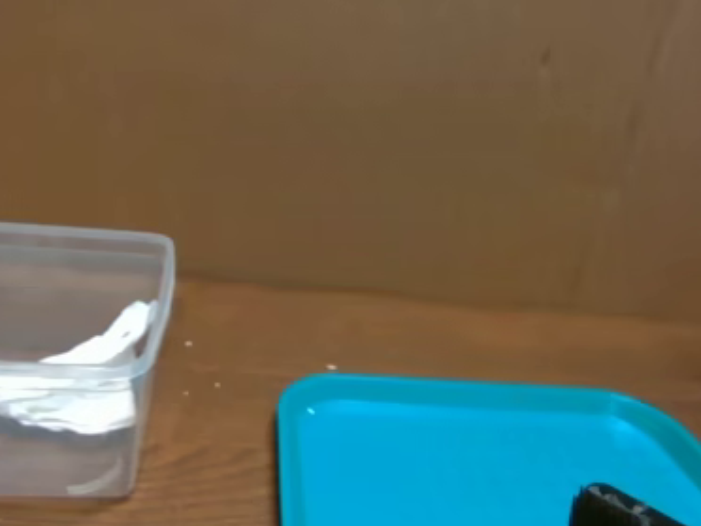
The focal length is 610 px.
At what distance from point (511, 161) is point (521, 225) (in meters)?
0.07

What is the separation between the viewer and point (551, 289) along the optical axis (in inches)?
26.23

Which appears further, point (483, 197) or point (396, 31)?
point (483, 197)

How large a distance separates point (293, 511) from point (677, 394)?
374mm

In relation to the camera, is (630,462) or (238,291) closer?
(630,462)

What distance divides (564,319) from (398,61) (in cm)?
31.1

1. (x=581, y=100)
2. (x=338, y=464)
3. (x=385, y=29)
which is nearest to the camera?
(x=338, y=464)

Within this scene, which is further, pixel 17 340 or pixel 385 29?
pixel 385 29

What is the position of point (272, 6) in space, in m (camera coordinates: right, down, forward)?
(-0.067, -0.216, 0.523)

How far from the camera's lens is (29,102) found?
53.0 cm

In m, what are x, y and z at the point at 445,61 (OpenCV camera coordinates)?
(0.082, -0.176, 0.558)

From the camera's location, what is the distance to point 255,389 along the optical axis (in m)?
0.46

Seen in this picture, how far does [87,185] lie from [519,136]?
1.343ft

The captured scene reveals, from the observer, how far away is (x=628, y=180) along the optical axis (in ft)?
2.06

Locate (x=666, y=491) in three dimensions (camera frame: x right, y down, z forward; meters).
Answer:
(0.208, 0.152, 0.422)

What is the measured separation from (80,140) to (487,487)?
45.1 cm

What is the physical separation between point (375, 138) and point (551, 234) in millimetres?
207

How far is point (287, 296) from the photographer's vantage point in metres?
0.61

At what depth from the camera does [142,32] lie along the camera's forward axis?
0.52 meters

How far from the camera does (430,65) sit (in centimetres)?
55.8

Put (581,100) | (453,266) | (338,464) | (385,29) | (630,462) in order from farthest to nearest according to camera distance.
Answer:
(453,266)
(581,100)
(385,29)
(630,462)
(338,464)

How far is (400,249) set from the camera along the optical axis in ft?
2.06

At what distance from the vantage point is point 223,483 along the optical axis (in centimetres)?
36.2
